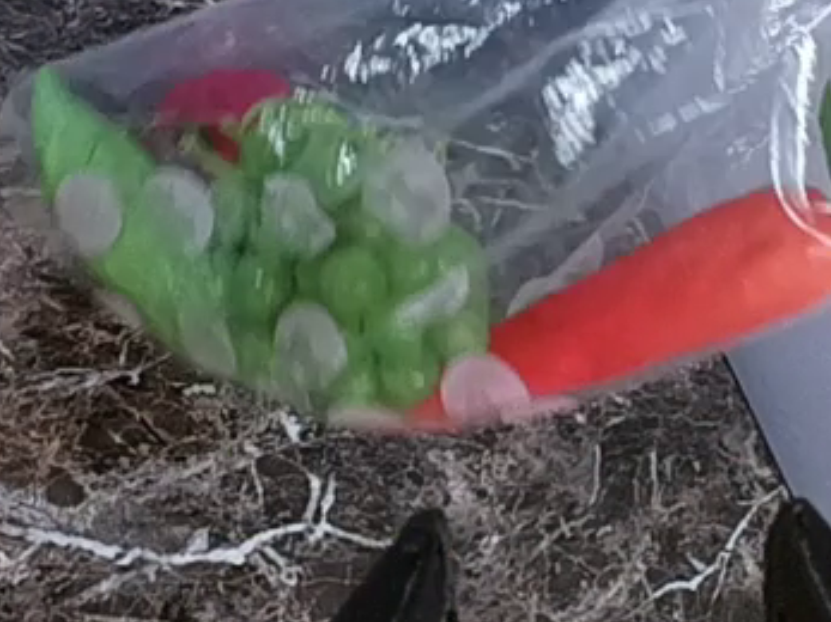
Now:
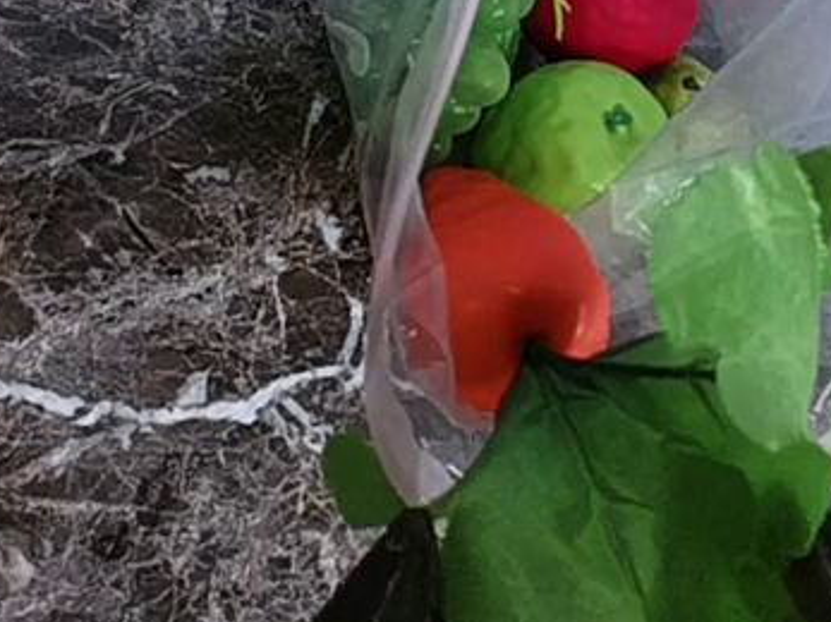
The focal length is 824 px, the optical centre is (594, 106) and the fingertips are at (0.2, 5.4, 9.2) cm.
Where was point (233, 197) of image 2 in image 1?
[218, 405]
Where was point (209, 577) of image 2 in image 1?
out of view
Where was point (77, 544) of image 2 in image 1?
out of view
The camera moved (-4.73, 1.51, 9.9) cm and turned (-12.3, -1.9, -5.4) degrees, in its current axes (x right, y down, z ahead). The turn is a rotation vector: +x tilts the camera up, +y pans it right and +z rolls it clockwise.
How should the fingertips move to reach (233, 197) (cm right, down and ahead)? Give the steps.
Match in image 1: (218, 405)
Lens distortion: too large to triangulate
Depth ≈ 24.4 cm
Right of the camera ≈ -11.5 cm
Down from the camera ≈ 2.9 cm
Offset = (right, down, depth) - fingertips = (-11.5, 2.9, 24.4) - (0.2, 5.4, 9.2) = (-11.7, -2.5, 15.2) cm
Would the fingertips close on that exact spot? no
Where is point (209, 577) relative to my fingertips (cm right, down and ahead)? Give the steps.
Match in image 1: out of view, so can't triangulate
Depth ≈ 18.7 cm
Right of the camera ≈ -10.8 cm
Down from the camera ≈ 13.2 cm
Offset = (right, down, depth) - fingertips = (-10.8, 13.2, 18.7) - (0.2, 5.4, 9.2) = (-11.0, 7.8, 9.5) cm
Would the fingertips close on that exact spot? no
